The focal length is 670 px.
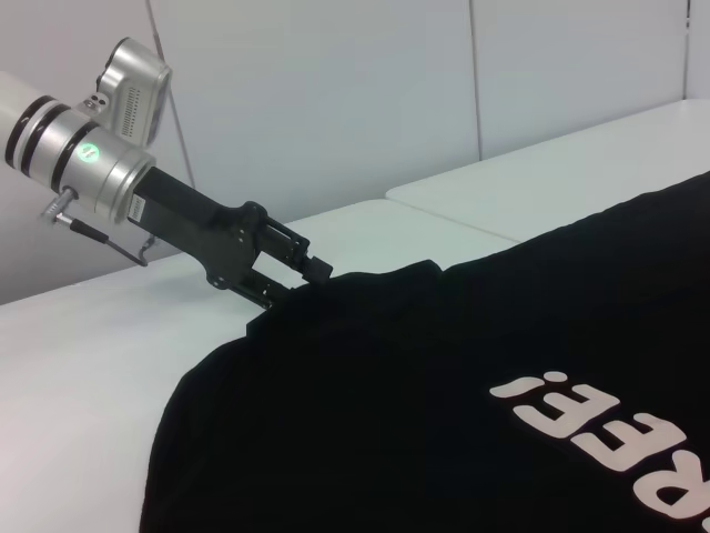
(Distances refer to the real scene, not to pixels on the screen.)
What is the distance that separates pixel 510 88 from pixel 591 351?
0.604 metres

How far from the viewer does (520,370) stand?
431 mm

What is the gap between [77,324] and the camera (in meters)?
0.615

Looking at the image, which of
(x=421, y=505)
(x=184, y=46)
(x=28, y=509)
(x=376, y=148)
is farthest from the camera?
(x=376, y=148)

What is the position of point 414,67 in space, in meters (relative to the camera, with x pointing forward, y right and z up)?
(0.886, 0.069, 0.264)

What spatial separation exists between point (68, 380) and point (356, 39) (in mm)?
540

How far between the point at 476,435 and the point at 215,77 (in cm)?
57.1

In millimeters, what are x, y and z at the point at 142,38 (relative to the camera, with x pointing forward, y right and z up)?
(748, -241, 254)

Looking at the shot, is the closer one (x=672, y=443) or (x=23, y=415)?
(x=672, y=443)

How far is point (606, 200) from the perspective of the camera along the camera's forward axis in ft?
2.358

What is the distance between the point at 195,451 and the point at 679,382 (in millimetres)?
286

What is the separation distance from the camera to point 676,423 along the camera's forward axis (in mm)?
362

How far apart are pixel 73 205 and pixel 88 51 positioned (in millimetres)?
168

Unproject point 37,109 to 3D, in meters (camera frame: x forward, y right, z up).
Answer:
(0.492, -0.235, 0.115)

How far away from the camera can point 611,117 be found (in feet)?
3.447

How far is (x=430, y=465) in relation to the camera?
0.356m

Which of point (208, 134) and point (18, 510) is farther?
point (208, 134)

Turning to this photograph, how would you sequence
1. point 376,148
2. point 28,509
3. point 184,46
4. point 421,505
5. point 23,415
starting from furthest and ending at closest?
1. point 376,148
2. point 184,46
3. point 23,415
4. point 28,509
5. point 421,505

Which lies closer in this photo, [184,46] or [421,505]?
[421,505]

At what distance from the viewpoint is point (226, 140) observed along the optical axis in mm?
815

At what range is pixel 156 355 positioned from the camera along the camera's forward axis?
53.2 centimetres

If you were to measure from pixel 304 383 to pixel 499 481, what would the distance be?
0.155m

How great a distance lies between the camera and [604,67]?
101.5 cm
